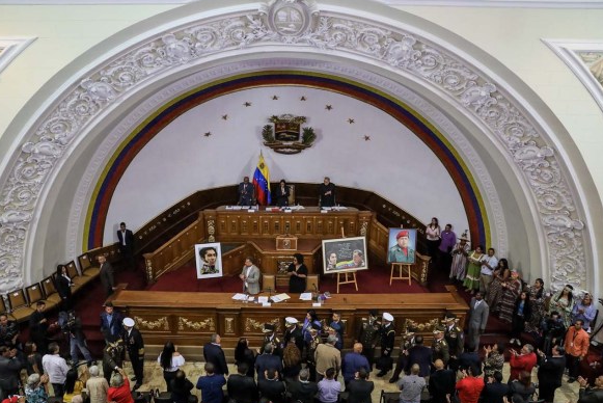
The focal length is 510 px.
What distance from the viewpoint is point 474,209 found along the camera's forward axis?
12.3 meters

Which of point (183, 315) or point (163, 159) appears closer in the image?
point (183, 315)

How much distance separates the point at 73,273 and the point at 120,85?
488 cm

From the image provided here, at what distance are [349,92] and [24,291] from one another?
848cm

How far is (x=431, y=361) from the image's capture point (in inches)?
312

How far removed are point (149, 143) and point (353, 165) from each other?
5.35 metres

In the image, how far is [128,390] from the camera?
6561 mm

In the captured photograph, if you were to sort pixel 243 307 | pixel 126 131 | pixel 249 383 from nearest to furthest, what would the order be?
1. pixel 249 383
2. pixel 243 307
3. pixel 126 131

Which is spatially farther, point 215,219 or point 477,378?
point 215,219

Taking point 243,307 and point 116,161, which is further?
point 116,161

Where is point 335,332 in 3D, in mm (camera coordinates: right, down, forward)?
(522, 2004, 7772)

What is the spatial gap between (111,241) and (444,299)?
8.32 m

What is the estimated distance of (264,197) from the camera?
1356 cm

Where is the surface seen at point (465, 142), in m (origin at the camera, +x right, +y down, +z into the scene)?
(3.72, -1.33, 11.64)

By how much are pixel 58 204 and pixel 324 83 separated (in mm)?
6802

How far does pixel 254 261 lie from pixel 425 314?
458 centimetres

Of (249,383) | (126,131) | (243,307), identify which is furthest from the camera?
(126,131)

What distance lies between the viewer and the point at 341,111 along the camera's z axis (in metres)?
13.2

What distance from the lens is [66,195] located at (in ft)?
36.9

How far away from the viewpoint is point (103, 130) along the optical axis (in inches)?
417

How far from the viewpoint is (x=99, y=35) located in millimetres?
8201

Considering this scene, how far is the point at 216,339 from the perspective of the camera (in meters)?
7.22

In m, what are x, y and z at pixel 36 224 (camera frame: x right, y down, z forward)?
(-5.02, 0.44, 9.55)
